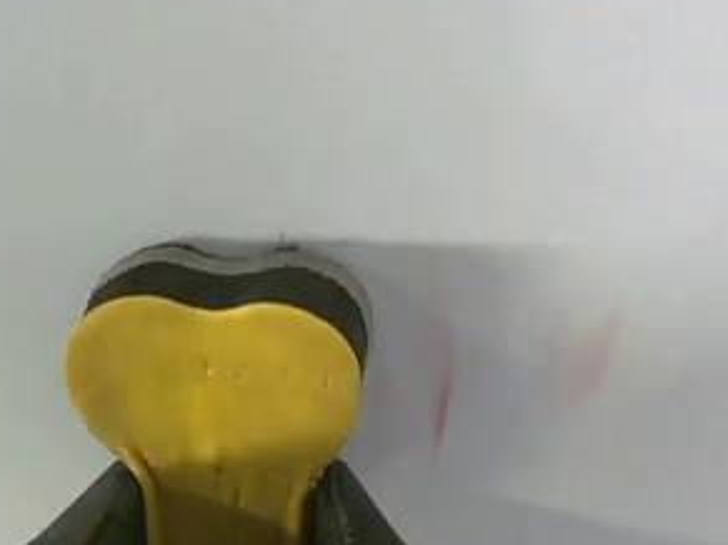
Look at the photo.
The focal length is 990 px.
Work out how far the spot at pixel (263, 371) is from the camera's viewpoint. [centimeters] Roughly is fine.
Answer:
It's 11 centimeters away.
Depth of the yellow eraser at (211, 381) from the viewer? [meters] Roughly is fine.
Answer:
It's about 0.11 meters away.
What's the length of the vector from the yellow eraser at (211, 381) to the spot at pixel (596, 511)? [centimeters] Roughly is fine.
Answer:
My estimate is 12 centimeters.
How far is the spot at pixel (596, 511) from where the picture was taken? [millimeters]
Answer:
204 millimeters or so.
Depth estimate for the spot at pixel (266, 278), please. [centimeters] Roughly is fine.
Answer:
12 centimeters from the camera.
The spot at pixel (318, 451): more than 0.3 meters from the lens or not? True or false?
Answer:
False
